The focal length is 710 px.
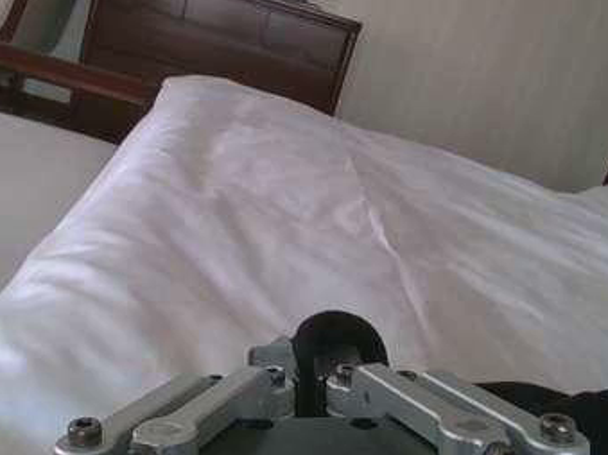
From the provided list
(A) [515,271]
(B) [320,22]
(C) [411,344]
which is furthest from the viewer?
(B) [320,22]

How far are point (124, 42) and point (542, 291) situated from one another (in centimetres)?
258.4

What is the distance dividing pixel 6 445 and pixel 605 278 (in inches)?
32.25

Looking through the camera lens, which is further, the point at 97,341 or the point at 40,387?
the point at 97,341

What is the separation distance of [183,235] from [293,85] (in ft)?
8.423

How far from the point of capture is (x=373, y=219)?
2.792 ft

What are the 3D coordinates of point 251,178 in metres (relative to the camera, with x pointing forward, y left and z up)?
(0.908, 0.067, 0.064)

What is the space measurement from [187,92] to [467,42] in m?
2.442

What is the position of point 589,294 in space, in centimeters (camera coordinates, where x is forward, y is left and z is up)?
(83.2, -32.5, -7.6)

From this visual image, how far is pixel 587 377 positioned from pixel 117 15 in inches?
108.90

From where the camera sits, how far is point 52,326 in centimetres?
40.8

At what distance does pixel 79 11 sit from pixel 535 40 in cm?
225.1

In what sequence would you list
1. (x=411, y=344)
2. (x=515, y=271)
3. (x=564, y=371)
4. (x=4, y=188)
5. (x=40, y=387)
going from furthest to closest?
1. (x=4, y=188)
2. (x=515, y=271)
3. (x=564, y=371)
4. (x=411, y=344)
5. (x=40, y=387)

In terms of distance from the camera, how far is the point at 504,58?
360.8cm

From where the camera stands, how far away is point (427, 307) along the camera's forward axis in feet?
2.001

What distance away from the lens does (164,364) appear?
38.5 cm

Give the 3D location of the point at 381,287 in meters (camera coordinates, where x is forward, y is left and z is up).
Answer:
(0.622, -0.066, -0.052)

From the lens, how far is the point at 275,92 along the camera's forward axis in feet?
10.232

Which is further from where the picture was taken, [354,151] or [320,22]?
[320,22]

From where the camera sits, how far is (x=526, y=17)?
3553mm

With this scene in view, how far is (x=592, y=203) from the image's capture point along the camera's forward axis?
1.755m

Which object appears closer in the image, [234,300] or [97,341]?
[97,341]

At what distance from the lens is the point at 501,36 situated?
357.2cm
